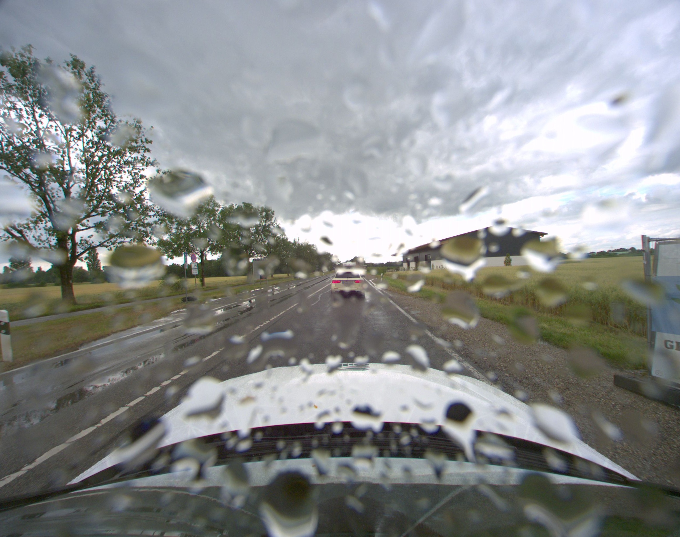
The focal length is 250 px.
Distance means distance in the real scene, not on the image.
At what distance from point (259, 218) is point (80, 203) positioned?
1046 inches

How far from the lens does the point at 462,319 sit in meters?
7.72

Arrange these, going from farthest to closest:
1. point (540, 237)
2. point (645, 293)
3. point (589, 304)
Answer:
1. point (540, 237)
2. point (589, 304)
3. point (645, 293)

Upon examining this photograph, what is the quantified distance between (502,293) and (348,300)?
23.4 ft

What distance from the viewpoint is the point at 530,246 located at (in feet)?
201

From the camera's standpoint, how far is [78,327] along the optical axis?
892 cm

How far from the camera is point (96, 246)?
630 inches

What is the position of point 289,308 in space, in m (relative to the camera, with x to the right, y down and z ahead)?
(-2.17, 1.60, 9.95)

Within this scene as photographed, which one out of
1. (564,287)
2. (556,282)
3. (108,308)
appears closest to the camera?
(564,287)

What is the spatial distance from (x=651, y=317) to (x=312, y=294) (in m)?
13.6

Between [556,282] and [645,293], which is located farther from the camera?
[556,282]

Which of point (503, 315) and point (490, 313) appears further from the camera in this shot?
point (490, 313)

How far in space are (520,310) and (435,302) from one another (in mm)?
3151

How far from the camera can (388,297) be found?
13.0m

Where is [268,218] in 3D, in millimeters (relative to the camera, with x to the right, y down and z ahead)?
(-12817, -8024, 42634)

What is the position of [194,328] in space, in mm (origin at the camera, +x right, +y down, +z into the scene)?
(-4240, 1731, 7197)

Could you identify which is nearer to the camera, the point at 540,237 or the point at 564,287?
the point at 564,287

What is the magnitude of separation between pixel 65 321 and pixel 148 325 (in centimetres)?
474

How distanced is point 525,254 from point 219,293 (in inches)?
2648

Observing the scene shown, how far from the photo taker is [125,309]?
13.1 meters

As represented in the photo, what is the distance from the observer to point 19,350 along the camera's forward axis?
608 cm

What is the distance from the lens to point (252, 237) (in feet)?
138

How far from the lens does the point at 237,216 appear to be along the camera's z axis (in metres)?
43.3
